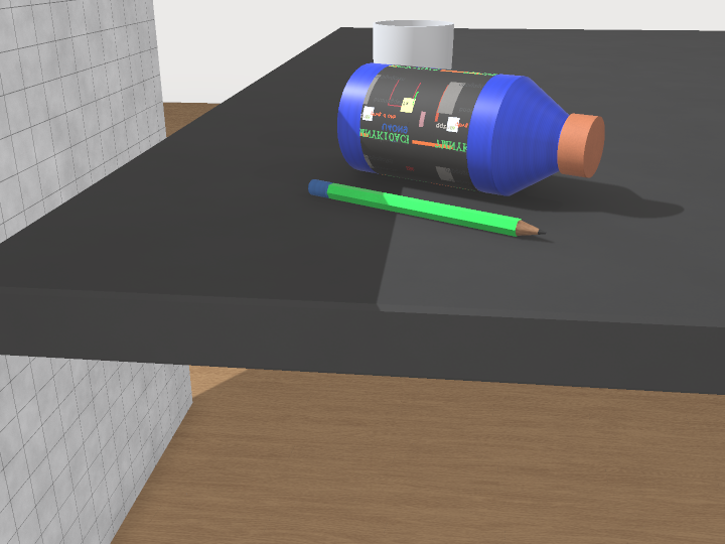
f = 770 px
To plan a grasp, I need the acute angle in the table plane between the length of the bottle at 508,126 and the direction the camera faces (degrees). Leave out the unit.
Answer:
56
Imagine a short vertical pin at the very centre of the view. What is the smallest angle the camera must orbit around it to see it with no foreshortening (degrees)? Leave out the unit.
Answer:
22
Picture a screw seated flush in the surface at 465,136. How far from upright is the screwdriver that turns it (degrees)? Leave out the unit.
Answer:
82
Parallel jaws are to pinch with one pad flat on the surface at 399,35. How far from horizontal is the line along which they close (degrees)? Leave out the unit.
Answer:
0
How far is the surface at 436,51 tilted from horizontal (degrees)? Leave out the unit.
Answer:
89
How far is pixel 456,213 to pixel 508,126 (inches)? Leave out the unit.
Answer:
2.0
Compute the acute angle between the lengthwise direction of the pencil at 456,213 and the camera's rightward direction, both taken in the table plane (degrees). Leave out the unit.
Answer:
34
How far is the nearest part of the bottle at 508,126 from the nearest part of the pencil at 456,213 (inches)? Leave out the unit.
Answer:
1.2
